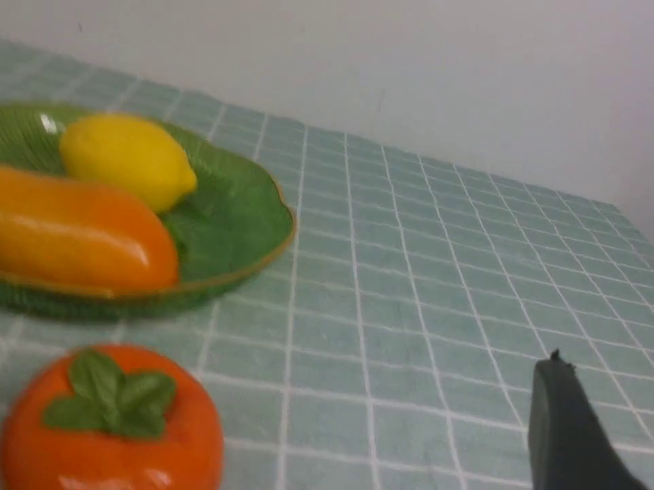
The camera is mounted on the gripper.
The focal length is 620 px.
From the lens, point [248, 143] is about 65.4 cm away.
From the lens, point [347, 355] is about 39.4 cm away.
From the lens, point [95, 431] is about 23.3 cm away.
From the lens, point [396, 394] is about 37.3 cm away.
